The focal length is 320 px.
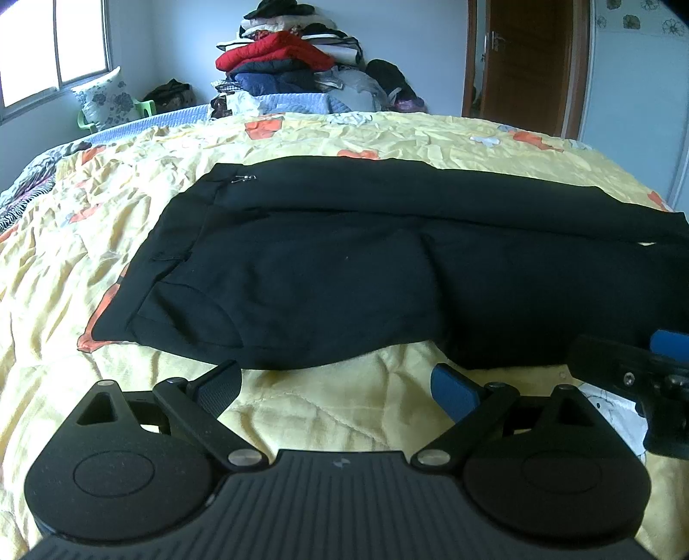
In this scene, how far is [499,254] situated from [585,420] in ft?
0.654

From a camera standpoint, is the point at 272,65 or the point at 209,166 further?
the point at 272,65

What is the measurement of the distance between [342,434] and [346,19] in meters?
2.576

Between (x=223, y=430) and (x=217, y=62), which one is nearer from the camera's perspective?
(x=223, y=430)

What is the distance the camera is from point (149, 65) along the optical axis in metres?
1.885

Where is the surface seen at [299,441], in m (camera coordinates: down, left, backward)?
(0.071, 0.021, -0.139)

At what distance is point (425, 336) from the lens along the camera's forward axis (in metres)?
0.176

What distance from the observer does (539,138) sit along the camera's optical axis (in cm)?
56.6

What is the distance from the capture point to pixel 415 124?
1.923 feet

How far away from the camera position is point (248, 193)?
1.030ft

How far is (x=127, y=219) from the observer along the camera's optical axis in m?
0.321

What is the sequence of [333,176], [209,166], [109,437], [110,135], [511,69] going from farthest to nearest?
1. [511,69]
2. [110,135]
3. [209,166]
4. [333,176]
5. [109,437]

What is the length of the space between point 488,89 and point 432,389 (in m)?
2.390

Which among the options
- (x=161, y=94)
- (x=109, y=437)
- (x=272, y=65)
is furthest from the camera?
(x=161, y=94)

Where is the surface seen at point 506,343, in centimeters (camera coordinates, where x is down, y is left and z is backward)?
(3.3, -10.1, -18.0)

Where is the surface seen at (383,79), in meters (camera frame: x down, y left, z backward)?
(-1.462, -0.282, -1.884)

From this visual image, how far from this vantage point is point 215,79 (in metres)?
2.100

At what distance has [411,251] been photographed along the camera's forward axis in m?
0.236

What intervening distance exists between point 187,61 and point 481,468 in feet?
10.052

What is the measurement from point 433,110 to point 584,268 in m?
2.366

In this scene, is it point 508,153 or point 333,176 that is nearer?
point 333,176

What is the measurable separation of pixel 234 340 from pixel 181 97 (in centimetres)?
281.0

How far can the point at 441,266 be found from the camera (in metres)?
0.234
